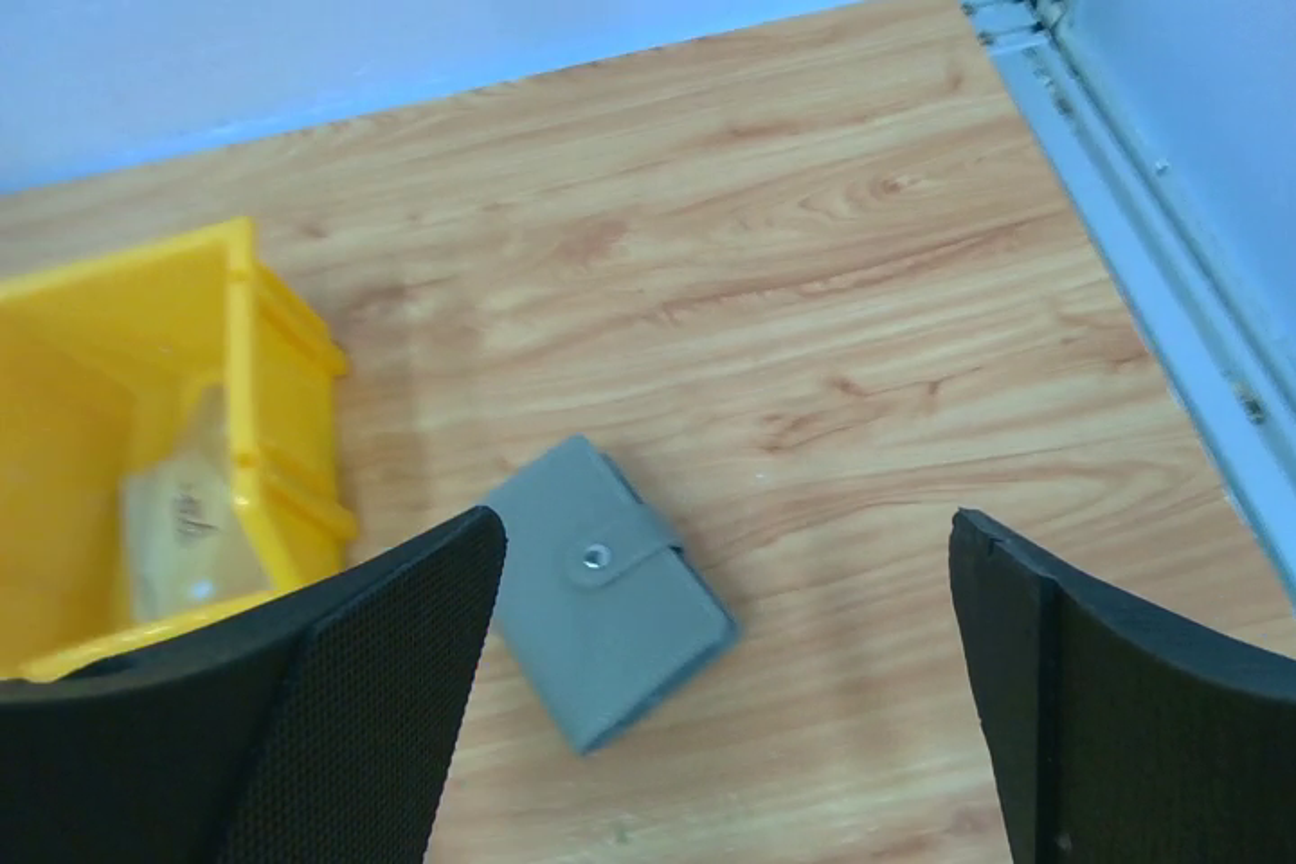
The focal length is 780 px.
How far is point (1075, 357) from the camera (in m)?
0.352
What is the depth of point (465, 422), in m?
0.363
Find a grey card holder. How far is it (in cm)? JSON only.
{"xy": [612, 620], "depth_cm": 28.6}
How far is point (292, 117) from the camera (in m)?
0.466
